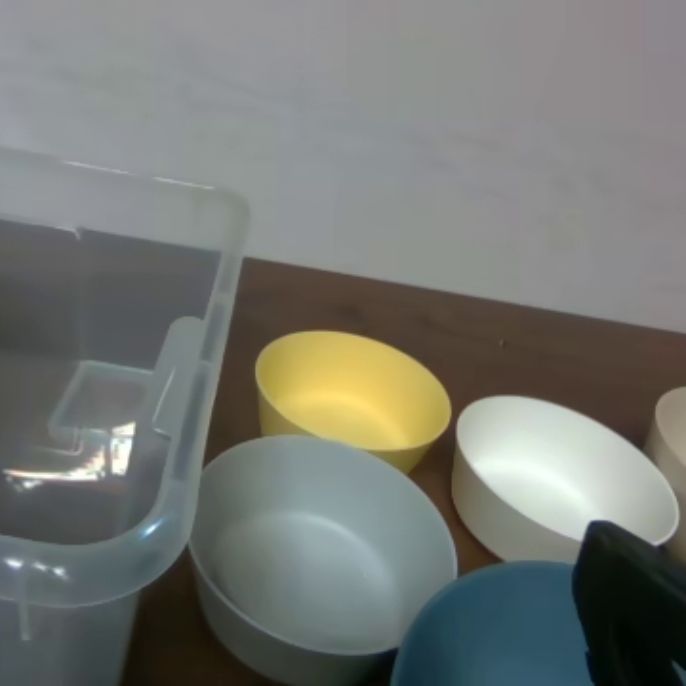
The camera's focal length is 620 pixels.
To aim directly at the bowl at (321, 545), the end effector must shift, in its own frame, down.
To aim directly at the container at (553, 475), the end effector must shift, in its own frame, down.
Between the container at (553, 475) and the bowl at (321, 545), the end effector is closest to the bowl.
